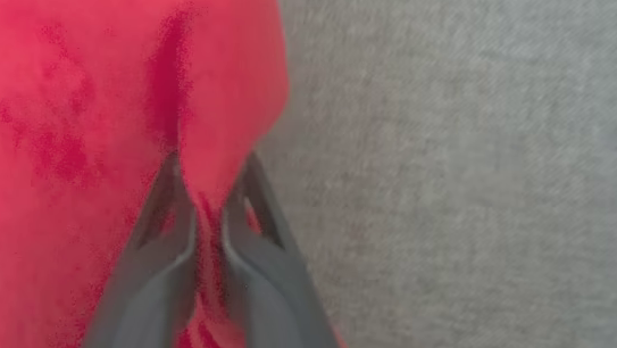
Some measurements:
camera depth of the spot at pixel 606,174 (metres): 0.140
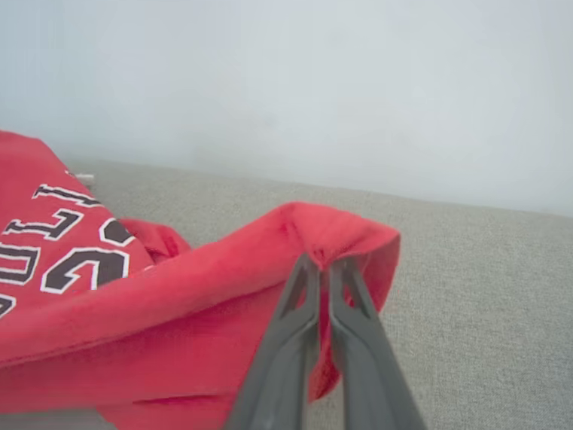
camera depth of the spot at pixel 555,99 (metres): 0.409
